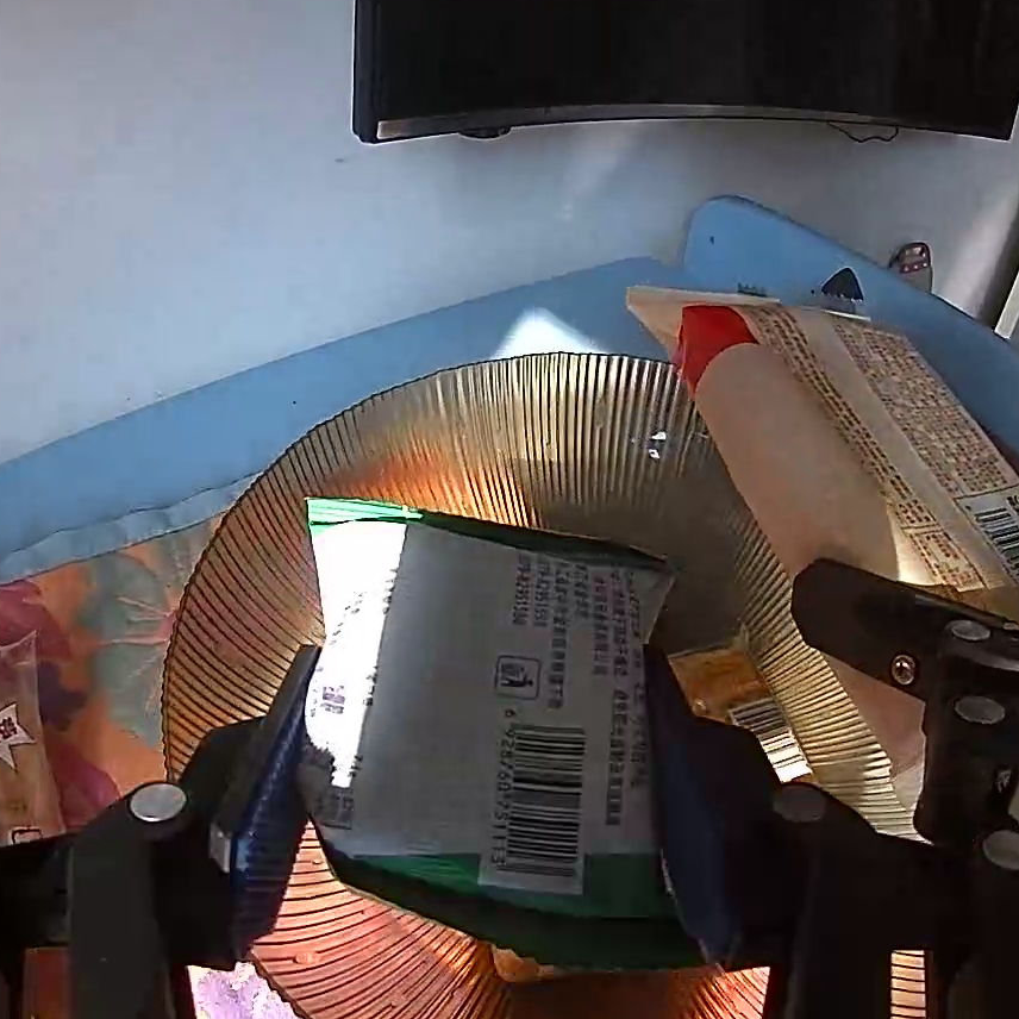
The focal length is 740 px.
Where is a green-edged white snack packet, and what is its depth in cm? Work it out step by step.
Location: (489, 695)
Opposite edges: (307, 706), (646, 712)
Apparent size = √((646 − 307)² + (712 − 706)²) = 339 px
Real size ≈ 4.8 cm
Depth = focal length × real size / apparent size = 740 × 4.8 / 339 = 10.5 cm
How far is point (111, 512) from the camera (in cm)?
32.8
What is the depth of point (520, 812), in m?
0.090
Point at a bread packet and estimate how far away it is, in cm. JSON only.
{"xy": [873, 458], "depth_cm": 14.8}
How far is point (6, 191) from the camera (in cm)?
27.1
